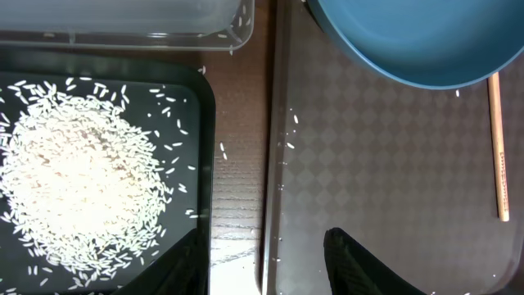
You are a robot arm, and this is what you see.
gripper to the black tray located at (31, 65): go left or go right? -> left
Distance from the jaw tips to the black tray located at (31, 65) along the approach axis? Report lengths in cm. -> 10.5
